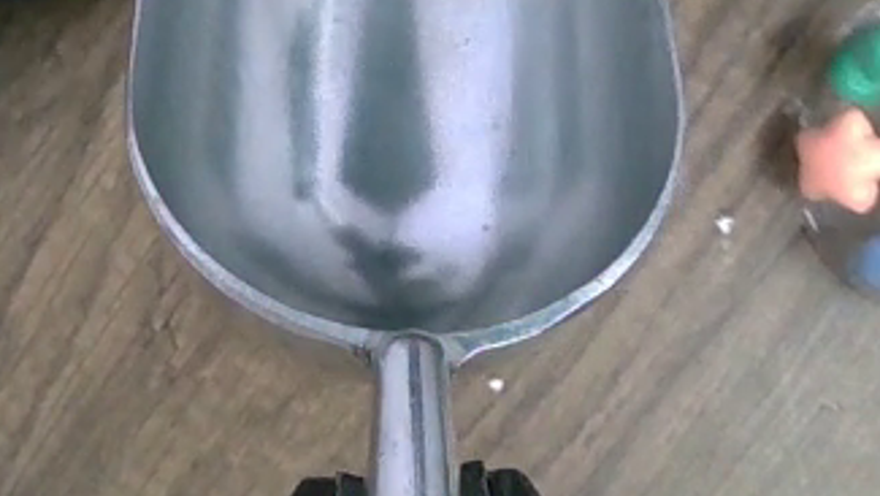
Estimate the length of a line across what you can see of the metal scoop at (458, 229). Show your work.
Real span ≈ 4.9 cm
Opposite edges: (166, 229), (656, 229)
Apparent span = 656 − 166 = 490 px
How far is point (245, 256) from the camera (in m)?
0.11
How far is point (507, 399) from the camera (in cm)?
26.3
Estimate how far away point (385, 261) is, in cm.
11.2
